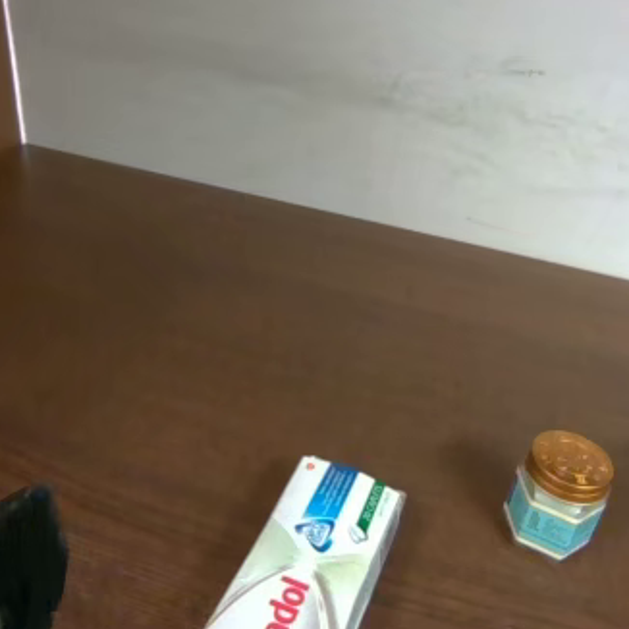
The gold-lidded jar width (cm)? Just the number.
4.0
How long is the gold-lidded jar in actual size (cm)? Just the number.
5.9
